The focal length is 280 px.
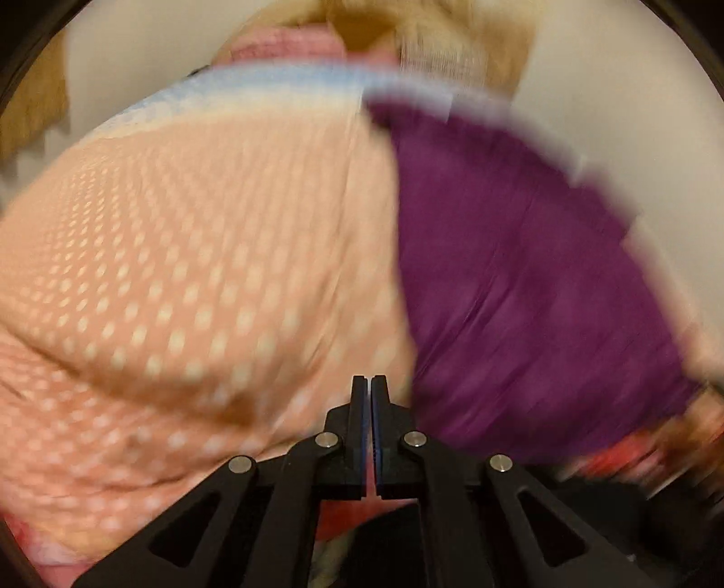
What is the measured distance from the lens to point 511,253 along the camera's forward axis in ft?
0.580

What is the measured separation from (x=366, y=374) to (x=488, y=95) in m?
1.726

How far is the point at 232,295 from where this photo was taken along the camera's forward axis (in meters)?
0.137

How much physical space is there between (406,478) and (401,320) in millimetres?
90

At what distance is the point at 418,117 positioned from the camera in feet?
0.929

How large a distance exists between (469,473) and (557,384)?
99mm

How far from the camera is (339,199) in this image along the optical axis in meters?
0.196

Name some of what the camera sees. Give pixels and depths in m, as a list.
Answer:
- jacket (521, 281): 0.161 m
- bed cover (181, 272): 0.137 m

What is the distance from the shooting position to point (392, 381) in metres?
0.133

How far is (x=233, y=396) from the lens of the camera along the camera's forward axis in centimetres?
12.2

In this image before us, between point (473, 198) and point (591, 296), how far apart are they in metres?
0.129

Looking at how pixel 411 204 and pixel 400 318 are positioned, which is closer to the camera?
pixel 400 318

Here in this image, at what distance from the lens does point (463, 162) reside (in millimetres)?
250

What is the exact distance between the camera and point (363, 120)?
0.332 metres

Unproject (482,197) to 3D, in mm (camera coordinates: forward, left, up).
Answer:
(215, -104, 101)

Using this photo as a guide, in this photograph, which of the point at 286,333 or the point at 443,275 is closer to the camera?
the point at 286,333

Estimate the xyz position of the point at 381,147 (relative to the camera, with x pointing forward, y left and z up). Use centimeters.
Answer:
(27.2, -1.9, 18.4)
